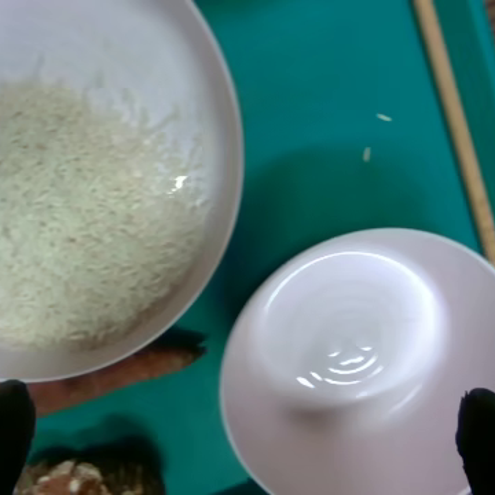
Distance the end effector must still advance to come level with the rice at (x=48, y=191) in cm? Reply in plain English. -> 11.3 centimeters along the approach axis.
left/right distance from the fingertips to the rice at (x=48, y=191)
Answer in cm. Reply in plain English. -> My estimate is 8.5 centimeters left.
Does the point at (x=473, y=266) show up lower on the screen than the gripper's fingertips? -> No.
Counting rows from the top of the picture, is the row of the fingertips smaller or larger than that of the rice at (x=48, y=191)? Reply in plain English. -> The row number is larger for the fingertips.
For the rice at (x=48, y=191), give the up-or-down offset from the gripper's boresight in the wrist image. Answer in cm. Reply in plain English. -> Approximately 0.9 centimeters up.
